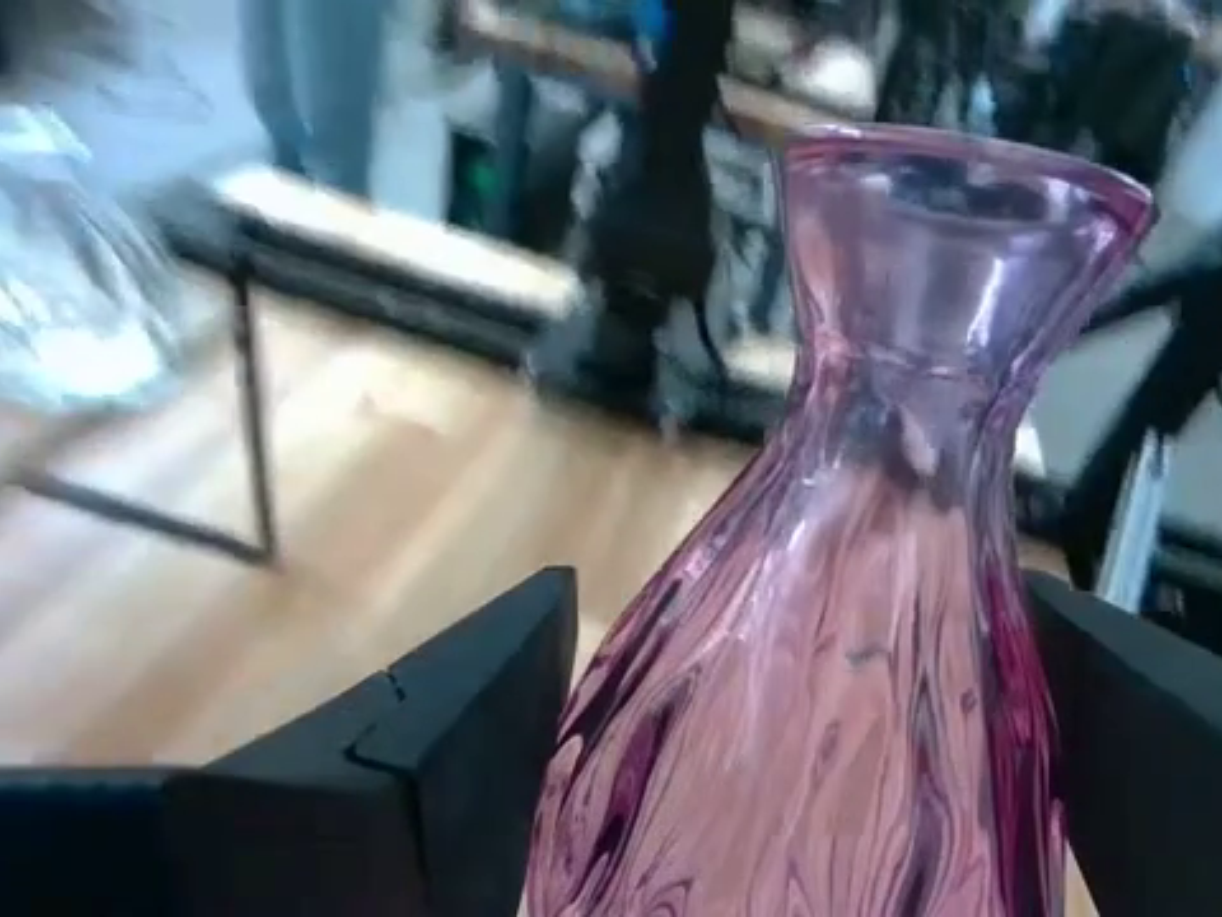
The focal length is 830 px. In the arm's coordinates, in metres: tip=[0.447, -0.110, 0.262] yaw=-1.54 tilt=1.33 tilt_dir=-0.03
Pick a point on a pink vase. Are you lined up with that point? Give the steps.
Pink vase: pixel (851, 587)
Going straight down, the gripper lands at: (804, 609)
Offset right in the picture ≈ -0.001 m
Offset up in the picture ≈ -0.014 m, ignoring height (the point only appears above the landing spot because of the viewpoint)
Picture right, in the arm's axes = (cos(yaw), sin(yaw)) = (cos(-1.54), sin(-1.54)) = (0.031, -1.000)
Picture up, in the arm's axes = (-sin(yaw), cos(yaw)) = (1.000, 0.031)
Move = offset right · picture right + offset up · picture up = -0.001 · (0.031, -1.000) + (-0.014) · (1.000, 0.031) = (-0.014, 0.001) m
Target = tip + move = (0.447, -0.110) + (-0.014, 0.001) = (0.433, -0.109) m
Distance to move = √((-0.014)² + 0.001²) = 0.014 m
Lined up (within 0.02 m)? 0.014 < 0.02, so yes
